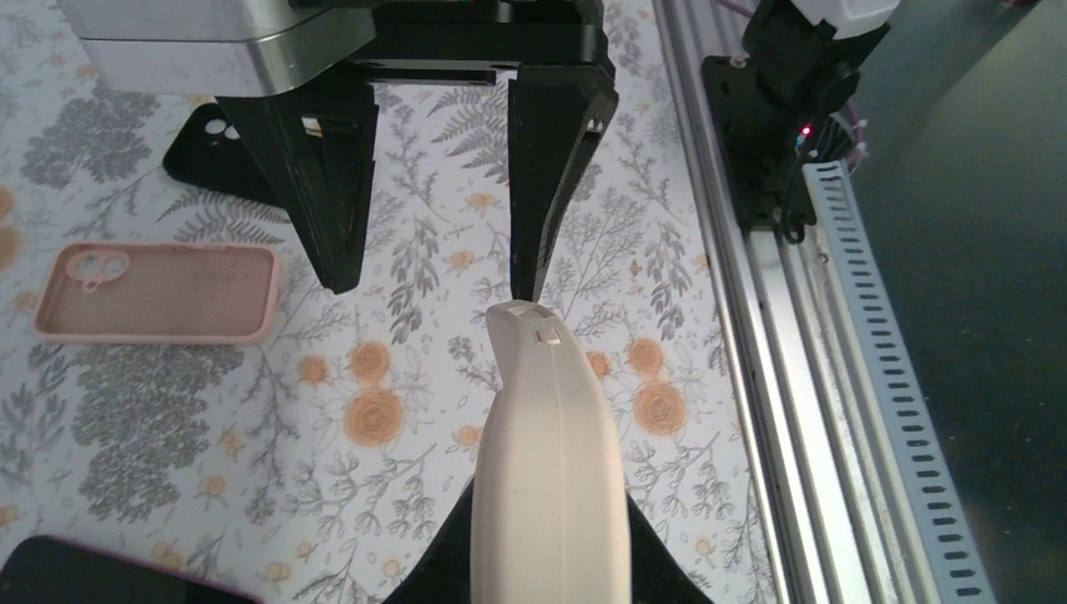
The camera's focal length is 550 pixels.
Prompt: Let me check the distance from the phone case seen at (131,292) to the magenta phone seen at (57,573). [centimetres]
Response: roughly 17.9 centimetres

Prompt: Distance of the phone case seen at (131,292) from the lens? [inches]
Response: 15.1 inches from the camera.

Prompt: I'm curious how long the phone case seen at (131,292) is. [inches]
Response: I'd put the phone case seen at (131,292) at 6.2 inches.

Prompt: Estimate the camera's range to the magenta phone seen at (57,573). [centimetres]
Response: Roughly 30.8 centimetres.

